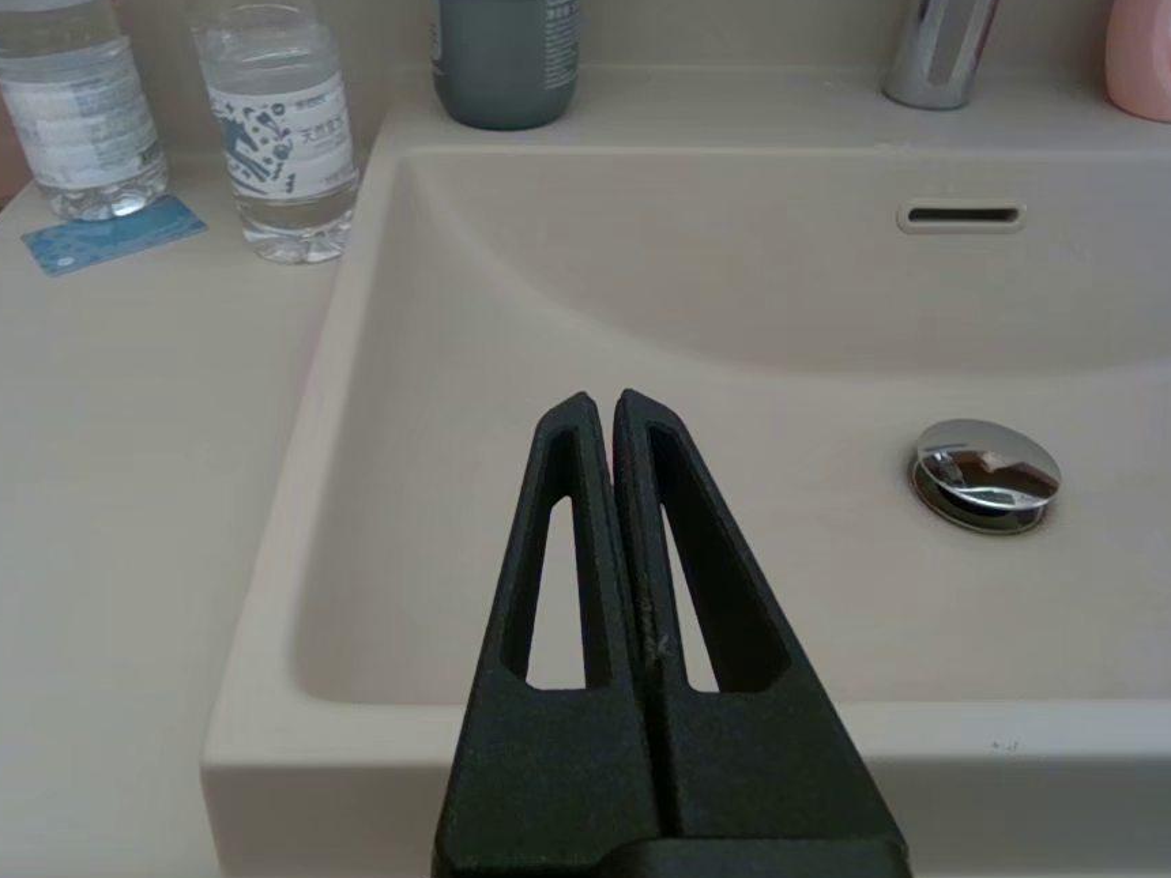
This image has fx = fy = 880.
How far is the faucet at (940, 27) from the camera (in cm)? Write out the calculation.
Physical size ≈ 4.3 cm
Edge pixels: (904, 18), (984, 40)
Apparent size = √((984 − 904)² + (40 − 18)²) = 83 px
Distance from the camera = focal length × physical size / apparent size = 880 × 4.3 / 83 = 45.6 cm
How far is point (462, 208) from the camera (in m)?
0.449
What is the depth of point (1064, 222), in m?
0.454
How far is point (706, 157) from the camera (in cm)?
44.1
